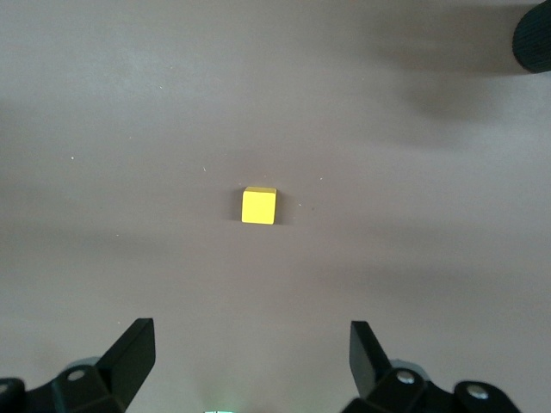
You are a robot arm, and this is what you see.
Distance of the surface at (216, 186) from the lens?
About 556 millimetres.
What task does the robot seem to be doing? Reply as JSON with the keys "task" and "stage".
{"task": "probably picking up the yellow cube", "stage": "gripper open, cube not yet grasped"}
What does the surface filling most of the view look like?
It is a mostly plain grey surface with soft shadows and a few tiny pale specks.
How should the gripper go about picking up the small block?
Center the open fingers around the block, then close them gently on two opposite sides before lifting.
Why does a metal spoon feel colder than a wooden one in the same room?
Metal conducts heat away from your hand faster than wood does, so it feels colder even at the same temperature.
